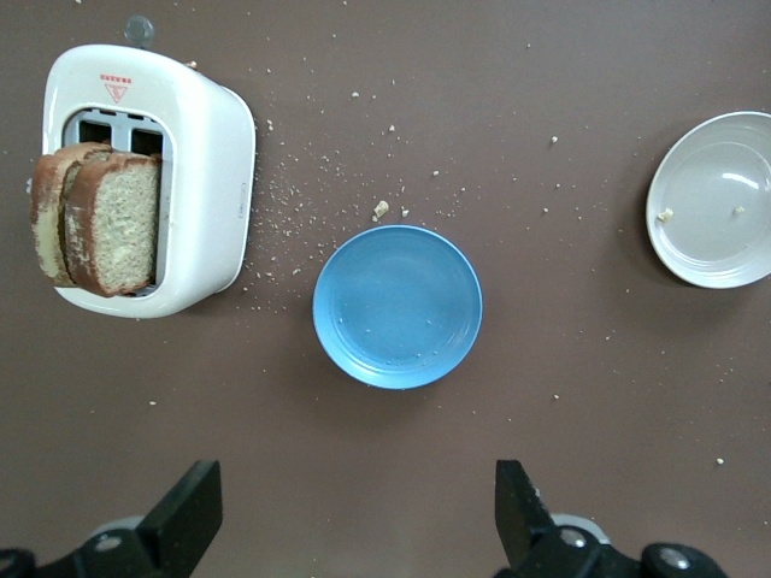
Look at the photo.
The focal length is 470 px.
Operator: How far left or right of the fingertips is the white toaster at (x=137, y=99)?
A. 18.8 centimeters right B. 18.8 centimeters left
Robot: B.
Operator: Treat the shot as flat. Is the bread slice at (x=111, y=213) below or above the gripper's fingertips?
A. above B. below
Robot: A.
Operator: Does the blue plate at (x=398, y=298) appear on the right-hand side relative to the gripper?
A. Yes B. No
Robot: A.
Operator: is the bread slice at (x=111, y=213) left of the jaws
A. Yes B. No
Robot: A.
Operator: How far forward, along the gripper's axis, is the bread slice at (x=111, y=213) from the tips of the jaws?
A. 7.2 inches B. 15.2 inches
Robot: A.
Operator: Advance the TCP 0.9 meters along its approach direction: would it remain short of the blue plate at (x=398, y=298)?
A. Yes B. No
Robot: B.
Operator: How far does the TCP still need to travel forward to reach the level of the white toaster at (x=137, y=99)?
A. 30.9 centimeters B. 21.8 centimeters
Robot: B.
